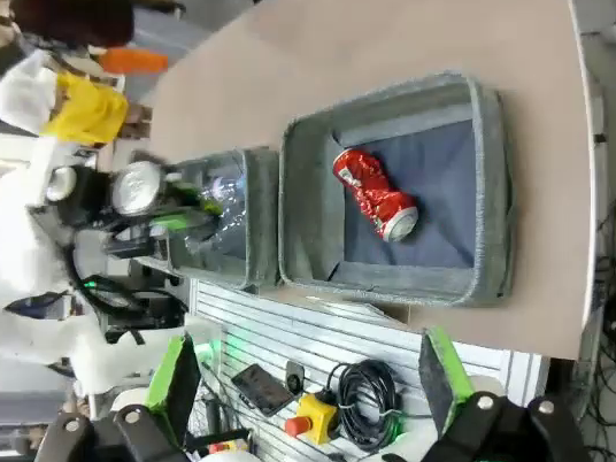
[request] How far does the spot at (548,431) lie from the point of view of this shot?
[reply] Close to 81 mm.
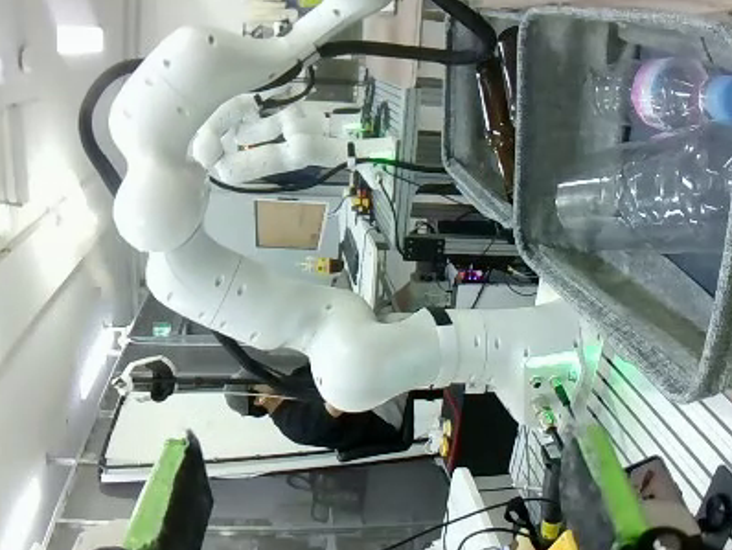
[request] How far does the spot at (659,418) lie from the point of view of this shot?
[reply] Close to 716 mm.
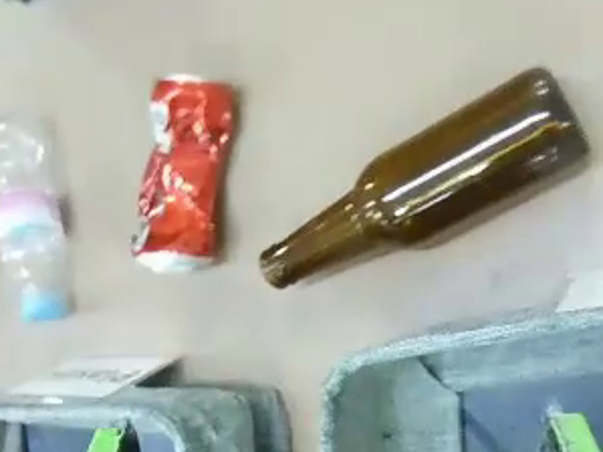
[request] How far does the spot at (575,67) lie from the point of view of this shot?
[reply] Close to 374 mm.
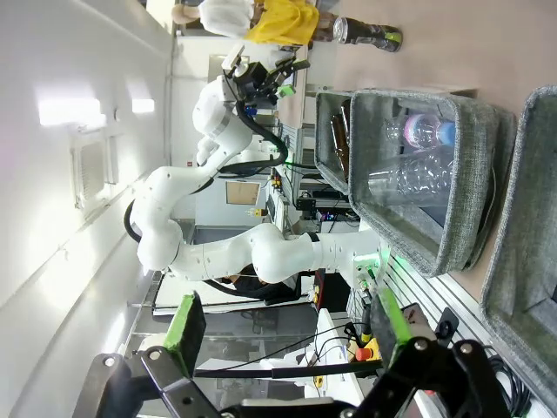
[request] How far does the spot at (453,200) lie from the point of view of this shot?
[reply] Close to 302 mm.
